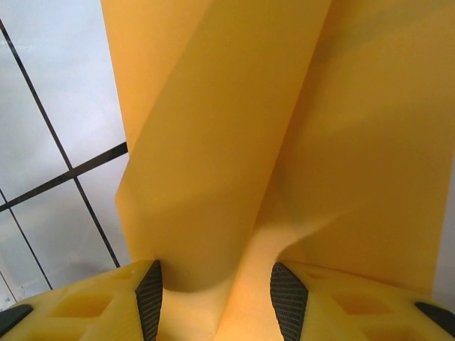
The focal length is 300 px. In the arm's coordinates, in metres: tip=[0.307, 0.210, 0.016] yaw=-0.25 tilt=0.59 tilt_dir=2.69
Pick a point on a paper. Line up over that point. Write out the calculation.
Paper: pixel (223, 131)
Spot straight below the gripper: (221, 273)
Offset right in the picture ≈ 0.000 m
Offset up in the picture ≈ 0.045 m
Picture right, in the arm's axes = (cos(yaw), sin(yaw)) = (cos(-0.25), sin(-0.25)) = (0.969, -0.247)
Picture up, in the arm's axes = (-sin(yaw), cos(yaw)) = (0.247, 0.969)
Move = offset right × picture right + offset up × picture up = 0.000 × (0.969, -0.247) + 0.045 × (0.247, 0.969) = (0.011, 0.044) m
Goal = tip + move = (0.307, 0.210) + (0.011, 0.044) = (0.318, 0.254) m
Distance to move = √(0.011² + 0.044²) = 0.045 m
Already lined up (within 0.02 m)? 0.045 ≥ 0.02, so no
